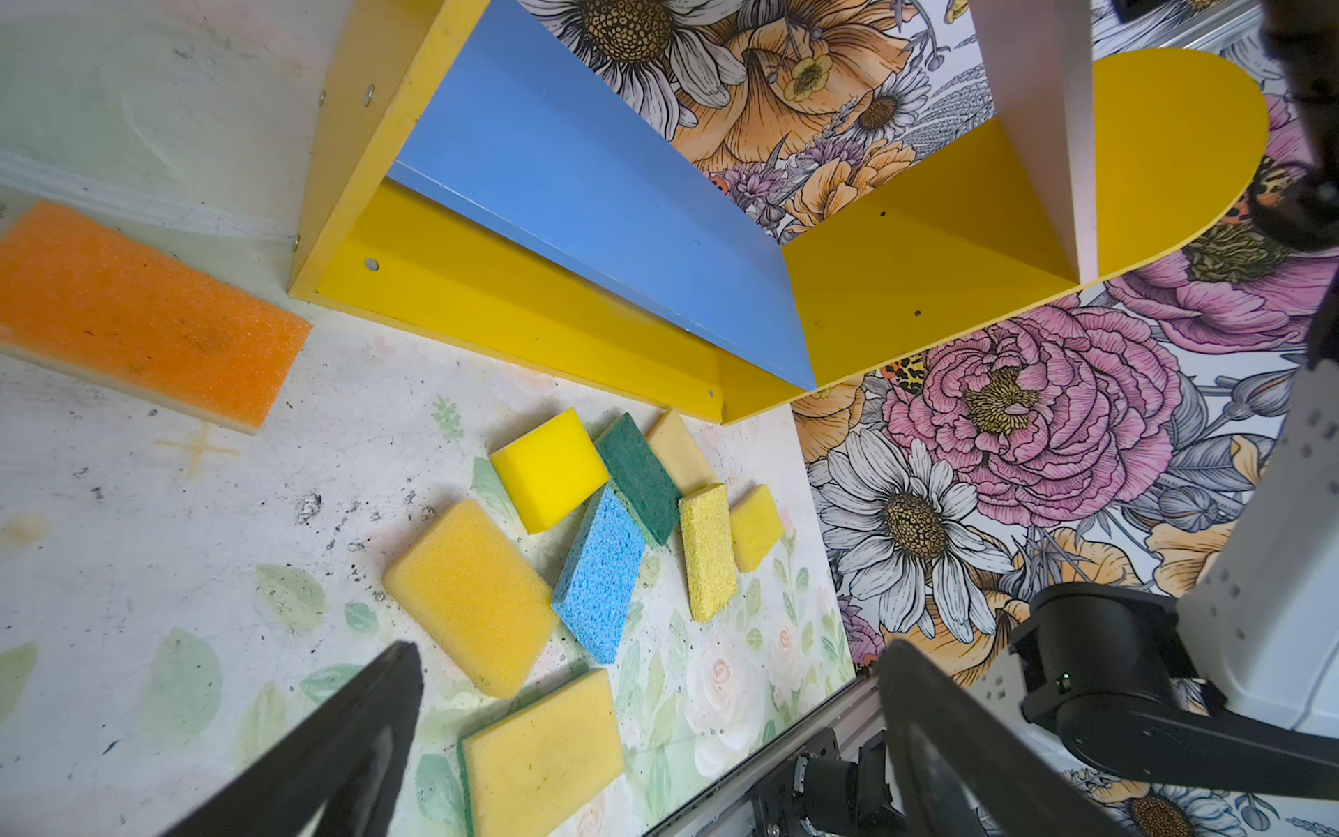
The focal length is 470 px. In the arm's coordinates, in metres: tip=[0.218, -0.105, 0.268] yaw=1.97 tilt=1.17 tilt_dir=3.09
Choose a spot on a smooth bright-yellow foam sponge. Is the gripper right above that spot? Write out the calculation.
Smooth bright-yellow foam sponge: at (462, 579)
Going straight down, the gripper lands at: (294, 687)
Offset right in the picture ~ 0.070 m
Offset up in the picture ~ 0.057 m
Picture right, in the arm's axes = (cos(yaw), sin(yaw)) = (cos(1.97), sin(1.97)) = (-0.389, 0.921)
Picture up, in the arm's axes = (-sin(yaw), cos(yaw)) = (-0.921, -0.389)
Move = offset right * picture right + offset up * picture up = 0.070 * (-0.389, 0.921) + 0.057 * (-0.921, -0.389) = (-0.080, 0.042) m
New position = tip + move = (0.218, -0.105) + (-0.080, 0.042) = (0.138, -0.063) m
Length of the move = sqrt((-0.080)**2 + 0.042**2) = 0.090 m
Lined up (within 0.02 m)? 0.090 >= 0.02, so no
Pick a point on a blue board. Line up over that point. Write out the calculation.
Blue board: at (527, 149)
Going straight down, the gripper lands at: (294, 687)
Offset right in the picture ~ 0.005 m
Offset up in the picture ~ 0.283 m
Picture right, in the arm's axes = (cos(yaw), sin(yaw)) = (cos(1.97), sin(1.97)) = (-0.389, 0.921)
Picture up, in the arm's axes = (-sin(yaw), cos(yaw)) = (-0.921, -0.389)
Move = offset right * picture right + offset up * picture up = 0.005 * (-0.389, 0.921) + 0.283 * (-0.921, -0.389) = (-0.263, -0.105) m
New position = tip + move = (0.218, -0.105) + (-0.263, -0.105) = (-0.045, -0.210) m
Length of the move = sqrt((-0.263)**2 + (-0.105)**2) = 0.283 m
Lined up before the move (within 0.02 m)? 0.283 >= 0.02, so no
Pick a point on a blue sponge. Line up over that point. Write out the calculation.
Blue sponge: at (593, 594)
Going straight down, the gripper lands at: (294, 687)
Offset right in the picture ~ 0.177 m
Offset up in the picture ~ 0.060 m
Picture right, in the arm's axes = (cos(yaw), sin(yaw)) = (cos(1.97), sin(1.97)) = (-0.389, 0.921)
Picture up, in the arm's axes = (-sin(yaw), cos(yaw)) = (-0.921, -0.389)
Move = offset right * picture right + offset up * picture up = 0.177 * (-0.389, 0.921) + 0.060 * (-0.921, -0.389) = (-0.124, 0.140) m
New position = tip + move = (0.218, -0.105) + (-0.124, 0.140) = (0.094, 0.035) m
Length of the move = sqrt((-0.124)**2 + 0.140**2) = 0.187 m
Lined up before the move (within 0.02 m)? 0.187 >= 0.02, so no
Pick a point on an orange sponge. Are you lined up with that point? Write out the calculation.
Orange sponge: at (109, 312)
Going straight down, the gripper lands at: (294, 687)
Offset right in the picture ~ -0.130 m
Offset up in the picture ~ 0.147 m
Picture right, in the arm's axes = (cos(yaw), sin(yaw)) = (cos(1.97), sin(1.97)) = (-0.389, 0.921)
Picture up, in the arm's axes = (-sin(yaw), cos(yaw)) = (-0.921, -0.389)
Move = offset right * picture right + offset up * picture up = -0.130 * (-0.389, 0.921) + 0.147 * (-0.921, -0.389) = (-0.085, -0.177) m
New position = tip + move = (0.218, -0.105) + (-0.085, -0.177) = (0.133, -0.282) m
Length of the move = sqrt((-0.085)**2 + (-0.177)**2) = 0.196 m
Lined up (within 0.02 m)? 0.196 >= 0.02, so no
